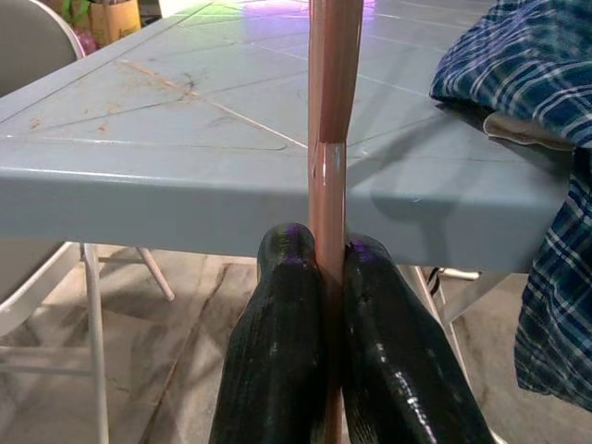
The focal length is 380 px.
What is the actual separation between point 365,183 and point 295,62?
19.3 centimetres

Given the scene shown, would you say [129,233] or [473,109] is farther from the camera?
[473,109]

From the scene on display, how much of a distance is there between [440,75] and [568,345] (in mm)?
168

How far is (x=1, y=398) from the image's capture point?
0.854m

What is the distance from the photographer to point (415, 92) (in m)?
0.247

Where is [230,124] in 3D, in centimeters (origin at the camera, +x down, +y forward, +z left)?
(-5.5, 21.1, 3.8)

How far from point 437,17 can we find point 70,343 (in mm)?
1075

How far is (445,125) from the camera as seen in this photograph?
0.204 metres

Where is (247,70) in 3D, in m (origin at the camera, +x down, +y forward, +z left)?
(-0.119, 0.292, 0.040)

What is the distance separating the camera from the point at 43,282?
1.999ft

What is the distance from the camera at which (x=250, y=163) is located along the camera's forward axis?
0.175 meters

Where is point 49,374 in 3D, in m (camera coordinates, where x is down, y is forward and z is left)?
(0.365, 0.896, 0.600)

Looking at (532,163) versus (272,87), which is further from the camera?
(272,87)

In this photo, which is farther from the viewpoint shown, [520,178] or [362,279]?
[520,178]

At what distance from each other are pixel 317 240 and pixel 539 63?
0.495 feet

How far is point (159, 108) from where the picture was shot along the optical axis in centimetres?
22.7

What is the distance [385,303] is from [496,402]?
0.985m

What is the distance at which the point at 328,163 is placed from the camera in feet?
0.267

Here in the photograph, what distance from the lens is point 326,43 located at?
0.071 metres

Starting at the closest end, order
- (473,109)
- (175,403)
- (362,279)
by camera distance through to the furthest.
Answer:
(362,279) → (473,109) → (175,403)

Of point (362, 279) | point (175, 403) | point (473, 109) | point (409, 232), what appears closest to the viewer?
point (362, 279)

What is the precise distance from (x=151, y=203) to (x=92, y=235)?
4.0 cm

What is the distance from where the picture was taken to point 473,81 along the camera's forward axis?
198 mm
